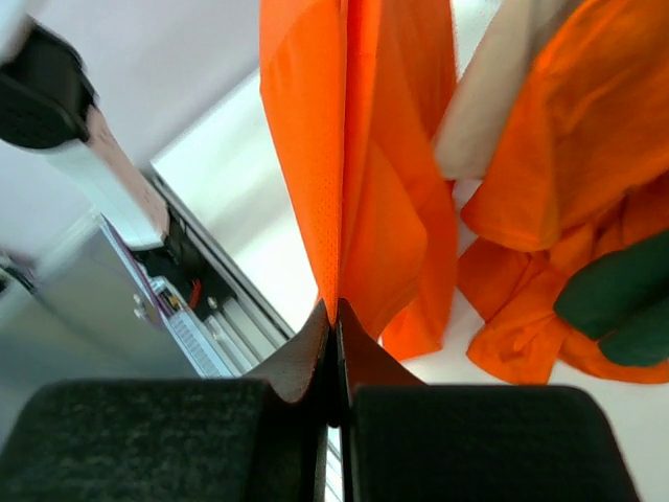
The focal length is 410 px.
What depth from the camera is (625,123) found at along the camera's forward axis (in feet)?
1.10

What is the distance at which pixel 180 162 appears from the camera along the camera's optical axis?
81.8 centimetres

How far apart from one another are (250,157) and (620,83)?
23.85 inches

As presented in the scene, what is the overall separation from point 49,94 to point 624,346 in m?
0.55

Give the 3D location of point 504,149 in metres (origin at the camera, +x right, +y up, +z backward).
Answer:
(0.126, 0.080, -0.310)

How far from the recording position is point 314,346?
0.320 feet

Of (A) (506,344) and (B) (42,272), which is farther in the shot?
(B) (42,272)

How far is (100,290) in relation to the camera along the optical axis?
732 mm

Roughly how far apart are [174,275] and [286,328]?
193 millimetres

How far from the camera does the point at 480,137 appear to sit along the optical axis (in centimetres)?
32.8

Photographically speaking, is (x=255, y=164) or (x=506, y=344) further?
(x=255, y=164)

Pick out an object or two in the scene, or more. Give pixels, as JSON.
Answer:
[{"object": "orange t-shirt", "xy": [356, 157]}]

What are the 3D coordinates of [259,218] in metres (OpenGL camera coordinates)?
(-0.136, 0.061, -0.703)

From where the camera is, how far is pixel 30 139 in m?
0.36

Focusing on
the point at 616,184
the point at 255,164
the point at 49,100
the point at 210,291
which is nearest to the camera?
the point at 49,100

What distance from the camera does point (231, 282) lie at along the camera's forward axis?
66.3 cm

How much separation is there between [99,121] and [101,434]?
18.59 inches

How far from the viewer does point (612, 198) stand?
0.40 m
